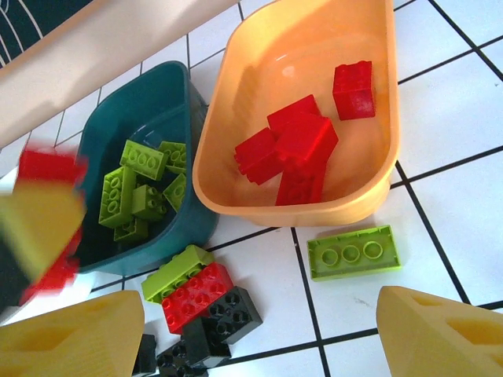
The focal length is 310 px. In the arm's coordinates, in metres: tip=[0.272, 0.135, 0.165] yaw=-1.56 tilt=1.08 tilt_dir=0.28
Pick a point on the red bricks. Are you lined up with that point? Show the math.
Red bricks: at (302, 141)
Going straight down, the gripper lands at: (361, 348)
Offset right in the image ≈ -0.006 m
Offset up in the image ≈ 0.137 m
Image right, in the arm's axes = (cos(yaw), sin(yaw)) = (cos(-1.56), sin(-1.56)) = (0.011, -1.000)
Image up, in the arm's axes = (-sin(yaw), cos(yaw)) = (1.000, 0.011)
Move = offset right · image right + offset up · image up = -0.006 · (0.011, -1.000) + 0.137 · (1.000, 0.011) = (0.137, 0.008) m
Goal = tip + move = (0.272, 0.135) + (0.137, 0.008) = (0.409, 0.143) m
Distance to move = √(0.137² + 0.008²) = 0.137 m
Lined up (within 0.02 m)? 0.137 ≥ 0.02, so no
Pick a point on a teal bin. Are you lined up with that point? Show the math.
Teal bin: at (94, 133)
Going straight down, the gripper lands at: (361, 348)
Offset right in the image ≈ -0.275 m
Offset up in the image ≈ 0.258 m
Image right, in the arm's axes = (cos(yaw), sin(yaw)) = (cos(-1.56), sin(-1.56)) = (0.011, -1.000)
Image up, in the arm's axes = (-sin(yaw), cos(yaw)) = (1.000, 0.011)
Move = offset right · image right + offset up · image up = -0.275 · (0.011, -1.000) + 0.258 · (1.000, 0.011) = (0.255, 0.278) m
Goal = tip + move = (0.272, 0.135) + (0.255, 0.278) = (0.527, 0.413) m
Distance to move = √(0.255² + 0.278²) = 0.377 m
Lined up (within 0.02 m)? 0.377 ≥ 0.02, so no
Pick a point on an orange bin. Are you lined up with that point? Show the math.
Orange bin: at (369, 47)
Going straight down, the gripper lands at: (361, 348)
Offset right in the image ≈ 0.064 m
Offset up in the image ≈ 0.275 m
Image right, in the arm's axes = (cos(yaw), sin(yaw)) = (cos(-1.56), sin(-1.56)) = (0.011, -1.000)
Image up, in the arm's axes = (-sin(yaw), cos(yaw)) = (1.000, 0.011)
Move = offset right · image right + offset up · image up = 0.064 · (0.011, -1.000) + 0.275 · (1.000, 0.011) = (0.276, -0.061) m
Goal = tip + move = (0.272, 0.135) + (0.276, -0.061) = (0.548, 0.074) m
Distance to move = √(0.276² + (-0.061)²) = 0.283 m
Lined up (within 0.02 m)? 0.283 ≥ 0.02, so no
